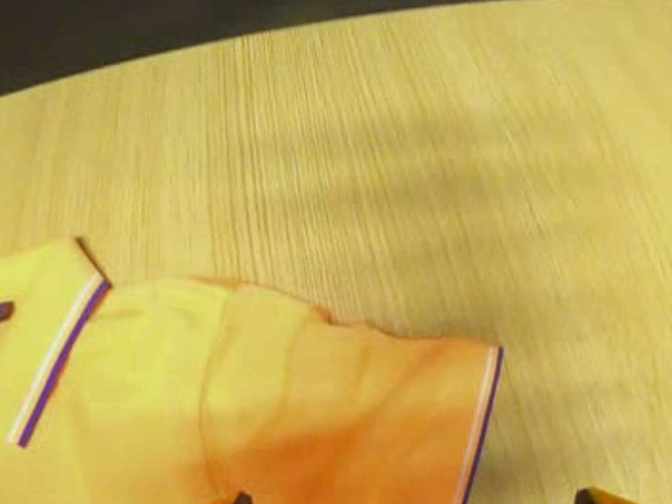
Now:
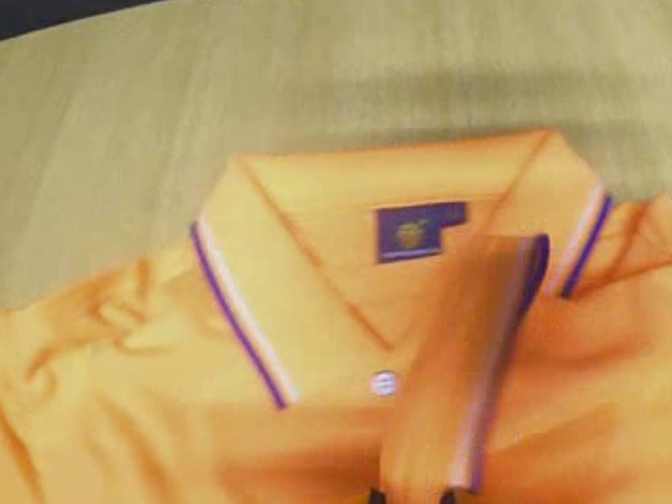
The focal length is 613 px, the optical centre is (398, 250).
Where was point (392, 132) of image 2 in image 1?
out of view
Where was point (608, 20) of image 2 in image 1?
[158, 112]
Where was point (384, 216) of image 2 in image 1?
out of view
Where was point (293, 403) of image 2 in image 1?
out of view
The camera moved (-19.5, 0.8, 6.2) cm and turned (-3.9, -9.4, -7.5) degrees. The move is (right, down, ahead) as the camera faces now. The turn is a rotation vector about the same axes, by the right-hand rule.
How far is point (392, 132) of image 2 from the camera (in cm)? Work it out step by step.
Same point in image 1: out of view, so can't triangulate
Depth: about 28.6 cm
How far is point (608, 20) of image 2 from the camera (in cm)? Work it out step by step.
Same point in image 1: (158, 112)
Lens distortion: too large to triangulate
Depth: about 31.0 cm
